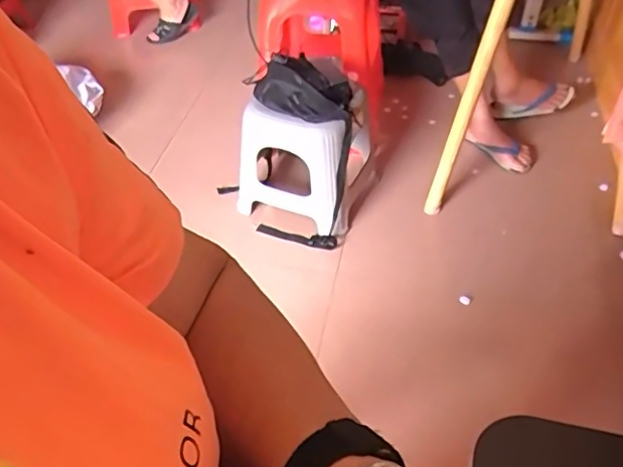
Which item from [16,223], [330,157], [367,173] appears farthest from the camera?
[367,173]

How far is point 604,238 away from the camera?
1.52 metres

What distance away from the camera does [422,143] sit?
1855mm

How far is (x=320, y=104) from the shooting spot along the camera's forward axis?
1.30 metres

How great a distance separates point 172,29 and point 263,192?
1103 mm

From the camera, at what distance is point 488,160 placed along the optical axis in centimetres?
172.0

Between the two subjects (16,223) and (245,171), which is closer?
(16,223)

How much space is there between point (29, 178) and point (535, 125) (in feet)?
5.93

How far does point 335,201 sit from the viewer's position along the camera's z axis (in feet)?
4.63

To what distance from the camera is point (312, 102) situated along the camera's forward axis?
1.30 meters

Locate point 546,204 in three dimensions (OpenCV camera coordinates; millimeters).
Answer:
(656, -80, 1648)

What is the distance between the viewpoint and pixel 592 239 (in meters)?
1.54

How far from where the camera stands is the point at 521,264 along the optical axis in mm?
1635

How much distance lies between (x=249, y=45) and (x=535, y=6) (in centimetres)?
119.0

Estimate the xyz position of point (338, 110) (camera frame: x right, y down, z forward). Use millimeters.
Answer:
(60, -276, 1299)

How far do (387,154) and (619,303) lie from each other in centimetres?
79.3

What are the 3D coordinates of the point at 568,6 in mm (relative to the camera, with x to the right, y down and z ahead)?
(960, -850, 2205)

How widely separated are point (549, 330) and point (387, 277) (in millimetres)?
468

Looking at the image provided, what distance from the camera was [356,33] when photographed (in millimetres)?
1513

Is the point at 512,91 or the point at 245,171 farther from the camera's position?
the point at 512,91

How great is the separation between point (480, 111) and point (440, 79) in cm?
36.8

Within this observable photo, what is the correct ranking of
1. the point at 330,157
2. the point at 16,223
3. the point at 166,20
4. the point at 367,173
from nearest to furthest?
the point at 16,223, the point at 330,157, the point at 367,173, the point at 166,20

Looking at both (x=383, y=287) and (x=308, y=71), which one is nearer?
(x=308, y=71)
